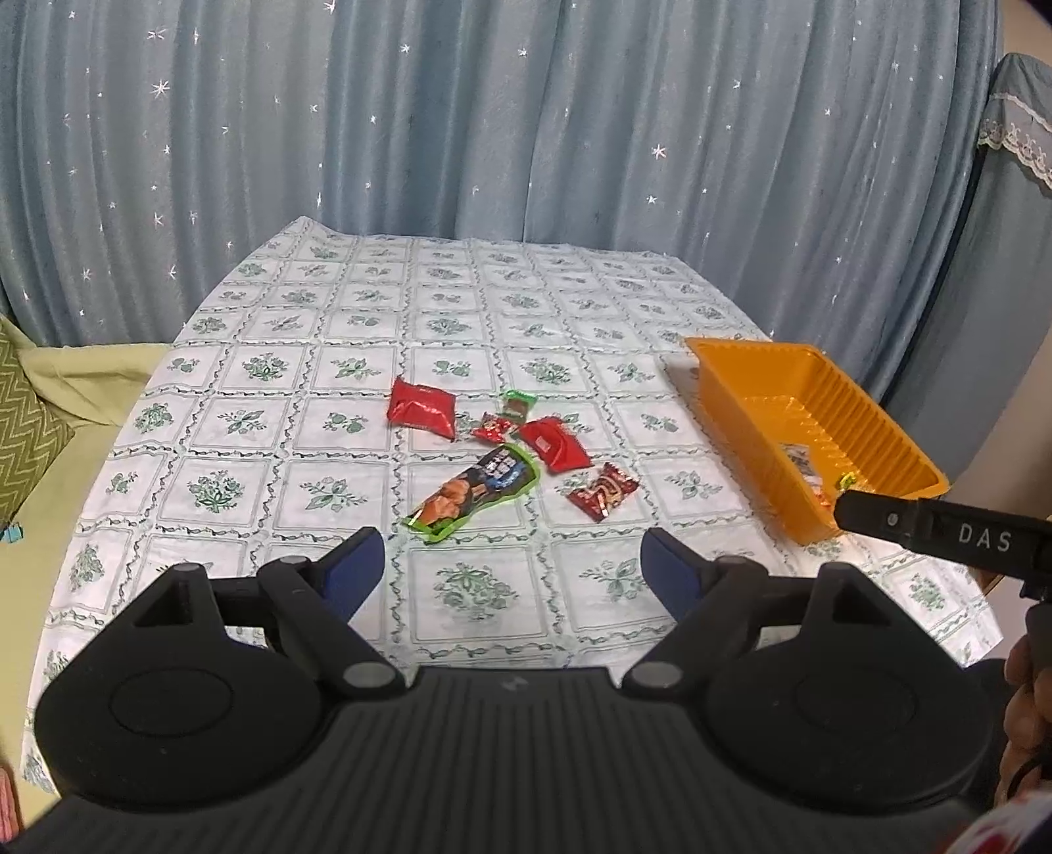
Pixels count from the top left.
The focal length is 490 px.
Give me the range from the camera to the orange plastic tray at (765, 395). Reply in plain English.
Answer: The orange plastic tray at (765, 395) has a depth from the camera of 54.7 centimetres.
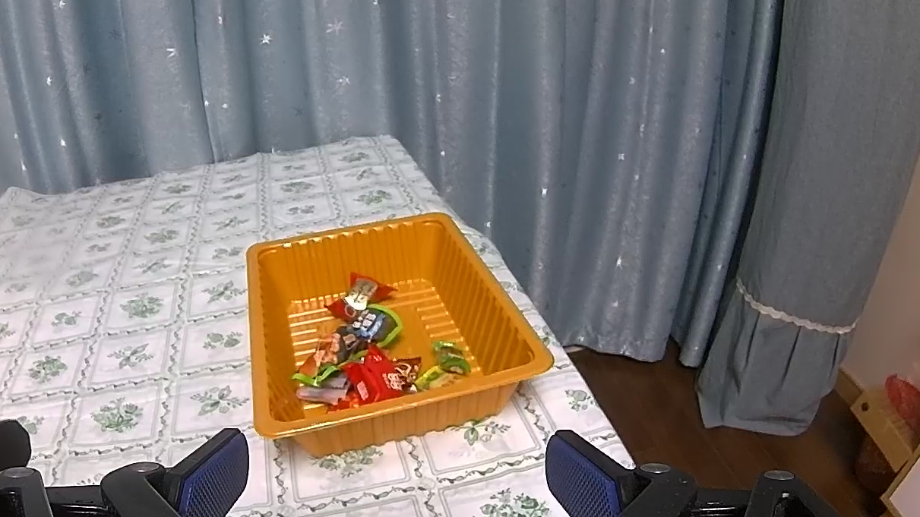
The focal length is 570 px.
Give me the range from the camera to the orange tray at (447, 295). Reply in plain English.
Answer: The orange tray at (447, 295) has a depth from the camera of 57.3 centimetres.
